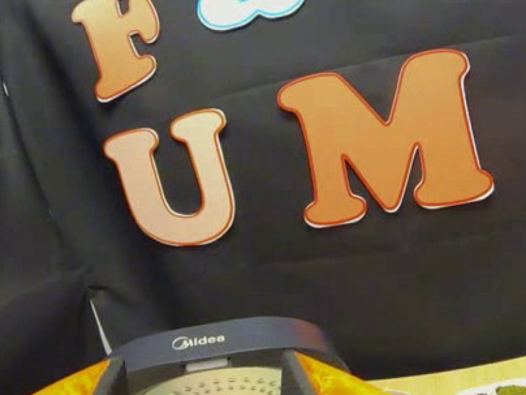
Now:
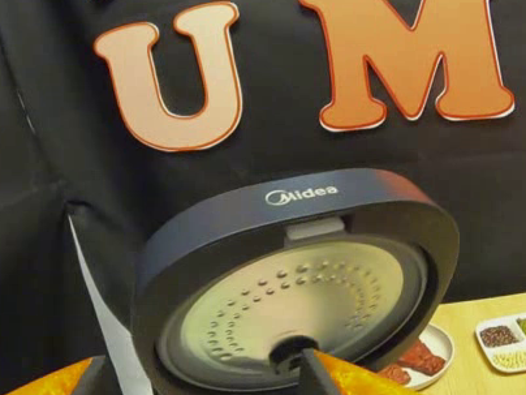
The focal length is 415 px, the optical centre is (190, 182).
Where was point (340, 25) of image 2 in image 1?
[318, 127]
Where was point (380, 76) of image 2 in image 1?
[359, 173]
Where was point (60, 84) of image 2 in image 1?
[77, 180]
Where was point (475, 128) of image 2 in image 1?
[455, 213]
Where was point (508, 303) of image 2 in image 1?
[493, 370]
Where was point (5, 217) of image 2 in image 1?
[32, 300]
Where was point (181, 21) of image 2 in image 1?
[176, 128]
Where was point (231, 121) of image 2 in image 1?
[226, 220]
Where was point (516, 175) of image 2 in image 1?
[498, 251]
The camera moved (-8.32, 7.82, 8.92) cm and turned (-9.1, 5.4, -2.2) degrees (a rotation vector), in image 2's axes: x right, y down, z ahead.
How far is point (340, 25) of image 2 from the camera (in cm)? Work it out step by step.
Same point in image 1: (318, 127)
Lens distortion: too large to triangulate
Depth ~ 62.3 cm
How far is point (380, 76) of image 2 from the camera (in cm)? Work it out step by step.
Same point in image 1: (359, 173)
Lens distortion: too large to triangulate
Depth ~ 62.4 cm
